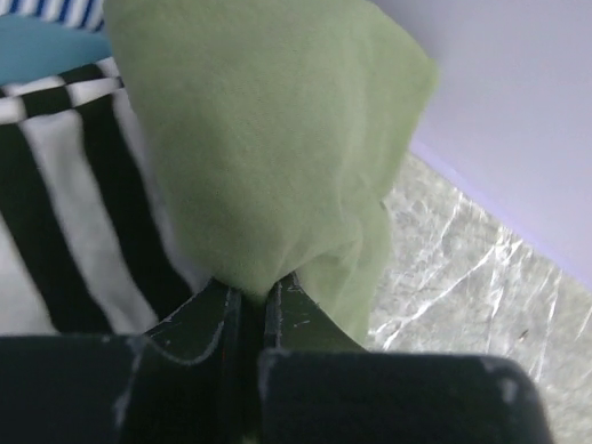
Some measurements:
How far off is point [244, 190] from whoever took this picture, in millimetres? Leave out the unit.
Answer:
126
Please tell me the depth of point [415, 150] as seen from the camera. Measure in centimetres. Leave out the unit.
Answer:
38.6
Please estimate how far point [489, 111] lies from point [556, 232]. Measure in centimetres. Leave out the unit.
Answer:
21.2
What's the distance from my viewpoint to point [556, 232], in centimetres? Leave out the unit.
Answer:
44.5
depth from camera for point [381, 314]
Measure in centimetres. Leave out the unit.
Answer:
38.3
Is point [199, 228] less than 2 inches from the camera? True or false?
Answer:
false
